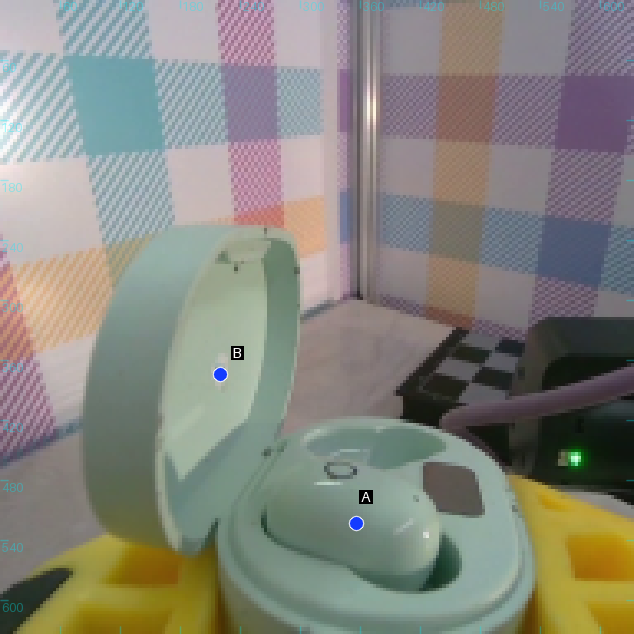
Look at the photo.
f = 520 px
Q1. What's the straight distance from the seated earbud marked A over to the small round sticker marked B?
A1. approximately 39 mm

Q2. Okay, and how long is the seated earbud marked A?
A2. approximately 20 mm

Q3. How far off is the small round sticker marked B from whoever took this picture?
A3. approximately 85 mm

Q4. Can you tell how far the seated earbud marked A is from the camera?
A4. approximately 57 mm

